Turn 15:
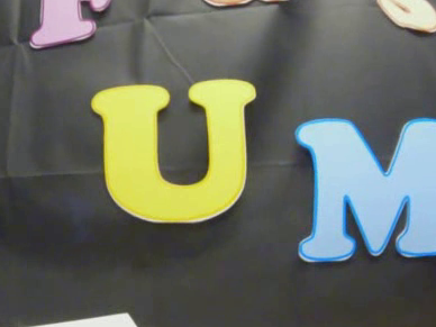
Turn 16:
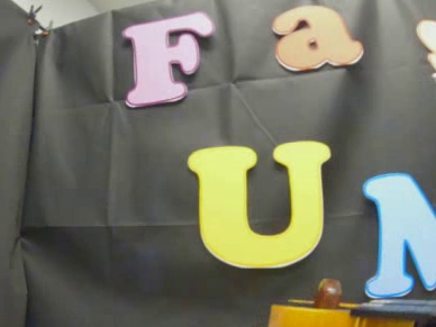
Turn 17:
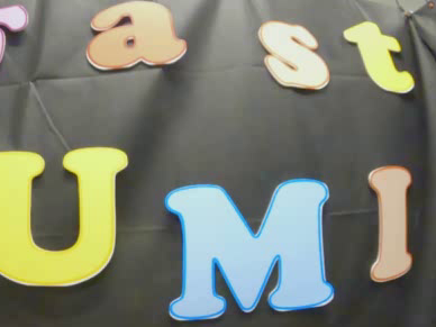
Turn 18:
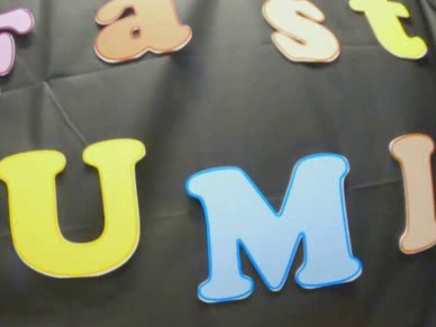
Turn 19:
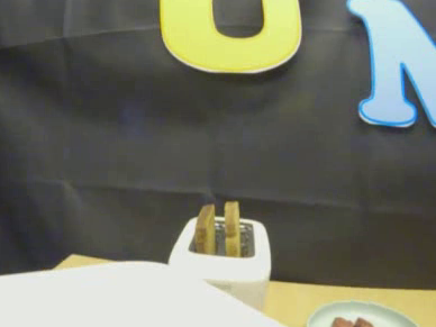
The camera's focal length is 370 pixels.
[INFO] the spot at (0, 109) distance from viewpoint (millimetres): 832
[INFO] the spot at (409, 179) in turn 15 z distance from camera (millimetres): 689
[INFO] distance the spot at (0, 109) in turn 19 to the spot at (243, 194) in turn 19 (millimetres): 681
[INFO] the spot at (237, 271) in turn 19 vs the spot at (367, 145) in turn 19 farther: spot at (367, 145) in turn 19
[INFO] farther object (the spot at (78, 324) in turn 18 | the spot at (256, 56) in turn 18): spot at (256, 56) in turn 18
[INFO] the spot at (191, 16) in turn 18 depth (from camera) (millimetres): 881
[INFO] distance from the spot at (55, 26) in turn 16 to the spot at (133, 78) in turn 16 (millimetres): 586
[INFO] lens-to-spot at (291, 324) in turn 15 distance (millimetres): 704
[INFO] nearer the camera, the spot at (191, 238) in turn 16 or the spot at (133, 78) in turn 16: spot at (191, 238) in turn 16
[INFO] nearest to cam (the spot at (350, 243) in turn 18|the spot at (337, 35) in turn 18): spot at (350, 243) in turn 18
